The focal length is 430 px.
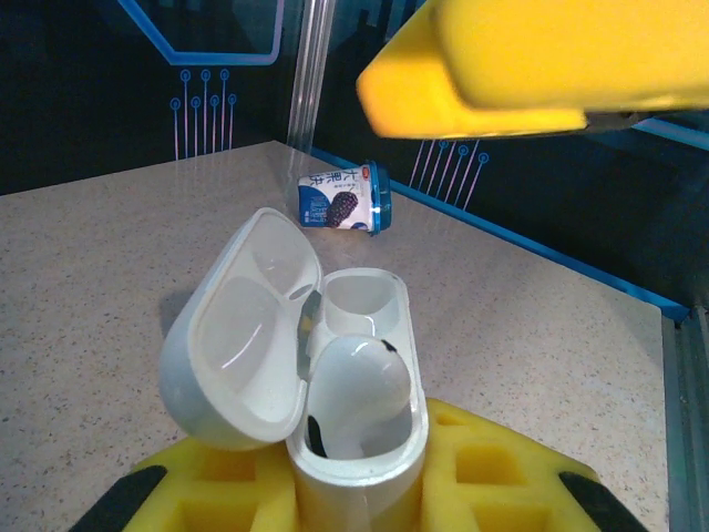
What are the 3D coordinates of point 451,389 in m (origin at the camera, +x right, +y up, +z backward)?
(0.085, -0.109, -0.378)

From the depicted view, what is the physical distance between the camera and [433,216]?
69.0cm

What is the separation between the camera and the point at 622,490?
0.325 metres

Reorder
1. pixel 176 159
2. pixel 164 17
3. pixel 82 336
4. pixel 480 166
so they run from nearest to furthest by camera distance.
pixel 82 336, pixel 164 17, pixel 176 159, pixel 480 166

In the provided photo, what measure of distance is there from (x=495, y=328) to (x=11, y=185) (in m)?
0.574

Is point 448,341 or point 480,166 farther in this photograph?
point 480,166

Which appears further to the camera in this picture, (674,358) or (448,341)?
(674,358)

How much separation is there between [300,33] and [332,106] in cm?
13.7

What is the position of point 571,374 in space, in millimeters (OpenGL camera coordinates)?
(217, -109, -428)

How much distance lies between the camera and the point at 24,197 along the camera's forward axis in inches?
19.49

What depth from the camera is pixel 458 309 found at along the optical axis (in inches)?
19.04

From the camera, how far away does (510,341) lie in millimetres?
454

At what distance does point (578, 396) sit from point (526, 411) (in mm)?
68

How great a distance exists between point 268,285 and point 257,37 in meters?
0.738

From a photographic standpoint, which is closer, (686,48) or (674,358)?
(686,48)

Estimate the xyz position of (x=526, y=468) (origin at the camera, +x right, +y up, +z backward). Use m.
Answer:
(0.025, -0.029, -0.062)

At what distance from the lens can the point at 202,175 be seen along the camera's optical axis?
2.108 ft

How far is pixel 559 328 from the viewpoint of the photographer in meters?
0.493

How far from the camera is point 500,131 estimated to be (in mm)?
113

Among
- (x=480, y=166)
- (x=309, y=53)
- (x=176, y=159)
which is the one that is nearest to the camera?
(x=176, y=159)

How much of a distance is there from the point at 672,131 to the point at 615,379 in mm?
355

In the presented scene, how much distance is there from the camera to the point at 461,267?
567 mm
